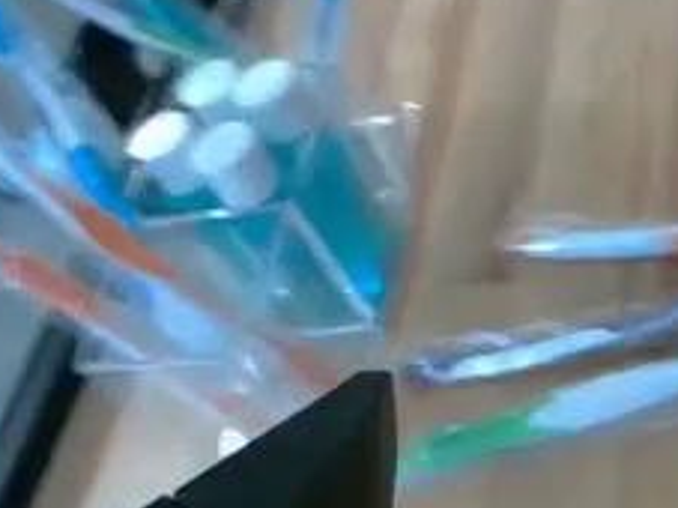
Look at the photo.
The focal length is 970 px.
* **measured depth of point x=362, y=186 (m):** 0.384
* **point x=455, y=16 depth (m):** 0.482
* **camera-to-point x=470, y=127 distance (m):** 0.429
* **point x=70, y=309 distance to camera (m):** 0.322
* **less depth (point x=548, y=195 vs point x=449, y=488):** point x=449, y=488
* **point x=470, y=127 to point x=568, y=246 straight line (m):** 0.090
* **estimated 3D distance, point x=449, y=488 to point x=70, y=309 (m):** 0.134
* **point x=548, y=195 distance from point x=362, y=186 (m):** 0.074
